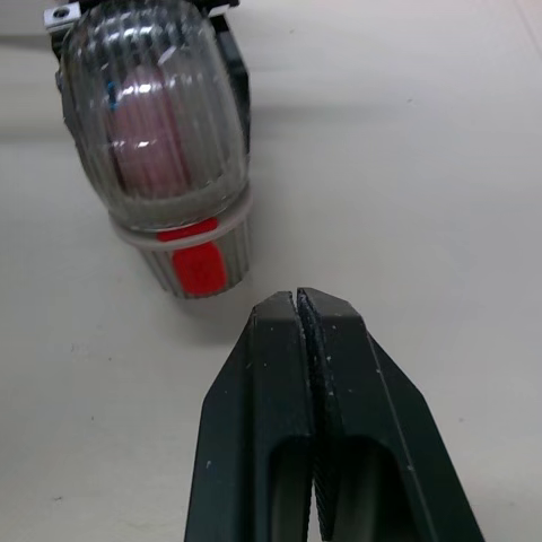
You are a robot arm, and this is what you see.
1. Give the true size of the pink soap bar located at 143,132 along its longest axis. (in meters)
Best guess, 0.033m.
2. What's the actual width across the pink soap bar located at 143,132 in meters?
Maybe 0.018m.
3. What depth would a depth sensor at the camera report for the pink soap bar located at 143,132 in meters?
Approximately 0.118m.
